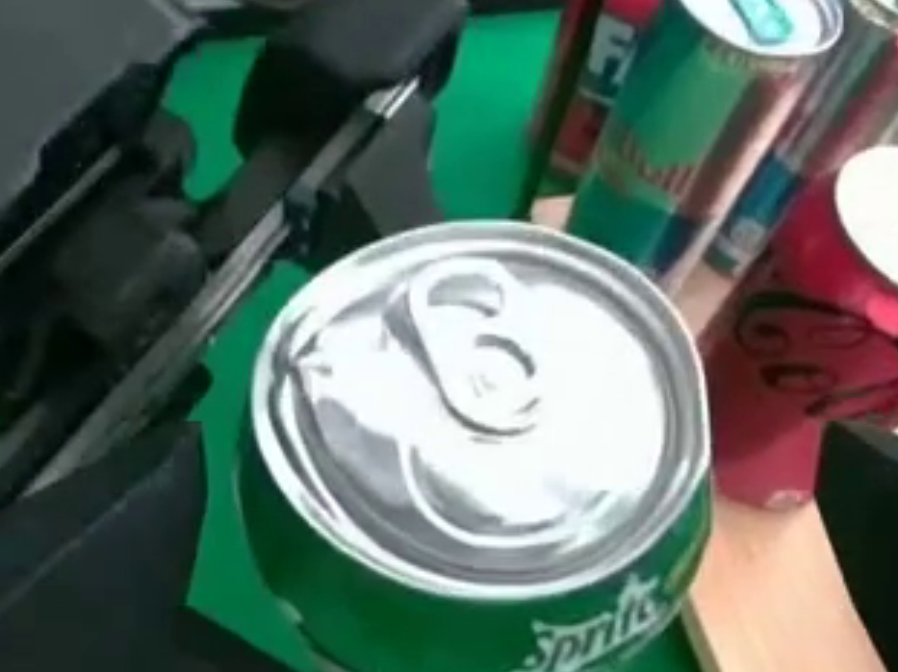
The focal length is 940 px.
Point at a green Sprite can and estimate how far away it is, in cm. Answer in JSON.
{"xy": [472, 451], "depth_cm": 11.8}
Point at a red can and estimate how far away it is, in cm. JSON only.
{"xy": [876, 292], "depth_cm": 23.9}
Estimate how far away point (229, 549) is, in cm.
33.6
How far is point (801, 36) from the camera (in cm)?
26.9
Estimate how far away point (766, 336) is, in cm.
26.8
